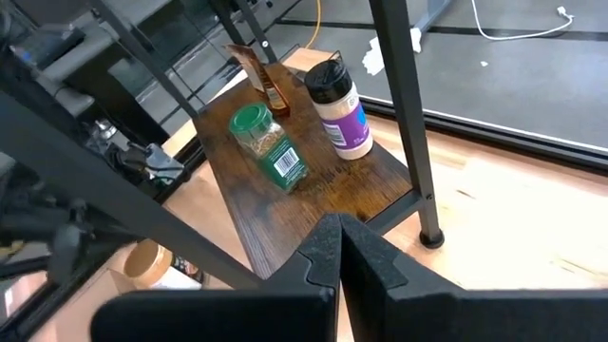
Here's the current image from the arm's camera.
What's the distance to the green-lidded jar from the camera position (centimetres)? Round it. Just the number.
33

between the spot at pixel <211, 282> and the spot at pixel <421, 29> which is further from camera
spot at pixel <421, 29>

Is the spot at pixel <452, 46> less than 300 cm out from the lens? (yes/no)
yes

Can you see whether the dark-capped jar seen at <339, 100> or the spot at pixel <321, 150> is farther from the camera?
spot at pixel <321, 150>

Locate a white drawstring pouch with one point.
no white drawstring pouch visible

